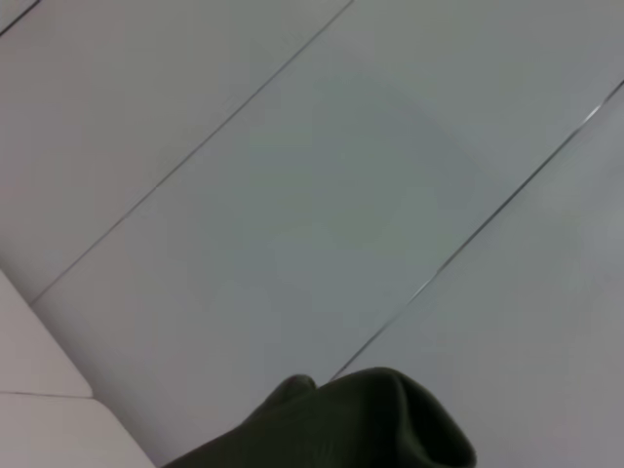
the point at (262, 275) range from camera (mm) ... 859
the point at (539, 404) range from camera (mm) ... 766
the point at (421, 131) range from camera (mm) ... 883
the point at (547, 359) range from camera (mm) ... 778
